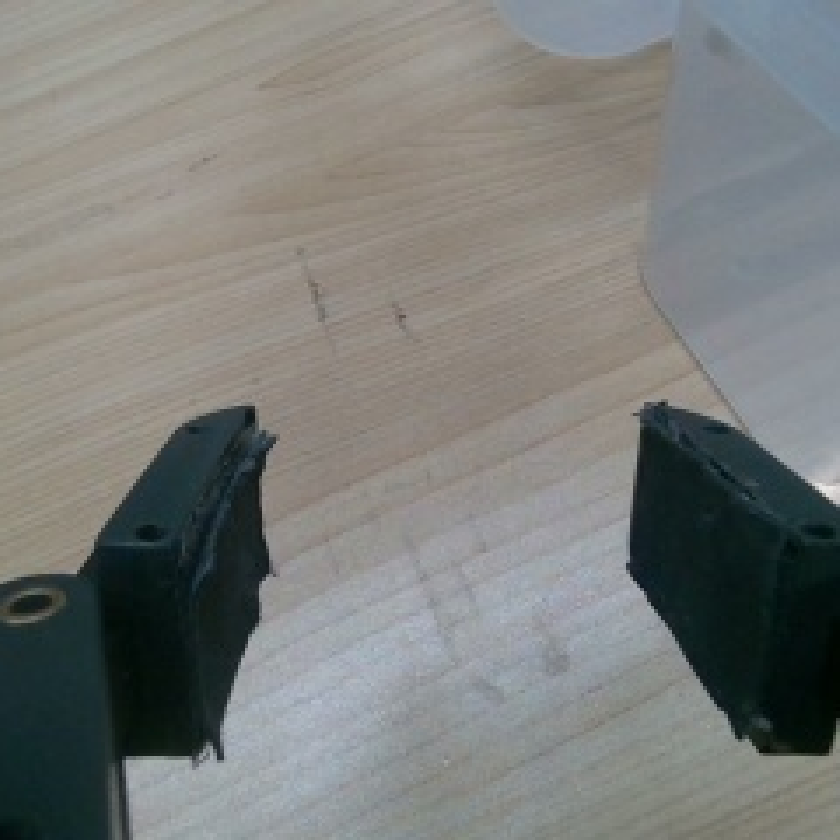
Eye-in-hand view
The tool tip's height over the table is 7.5 centimeters.
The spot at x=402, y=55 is 0.0 centimeters above the table.
